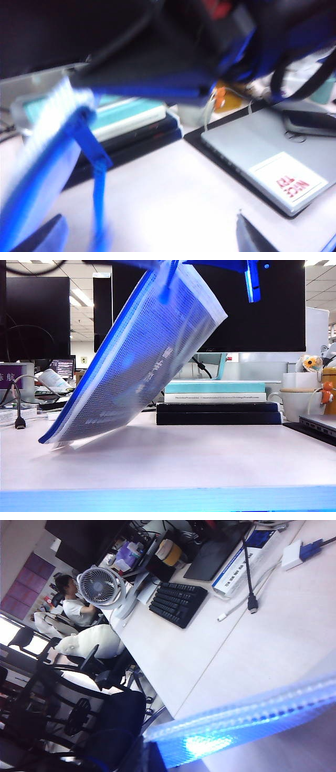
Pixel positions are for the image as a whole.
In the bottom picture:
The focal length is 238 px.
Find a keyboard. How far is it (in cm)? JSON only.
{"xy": [176, 601], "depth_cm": 79.9}
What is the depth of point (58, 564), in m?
4.86
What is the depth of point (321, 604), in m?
0.39
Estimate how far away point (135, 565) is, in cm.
119.0
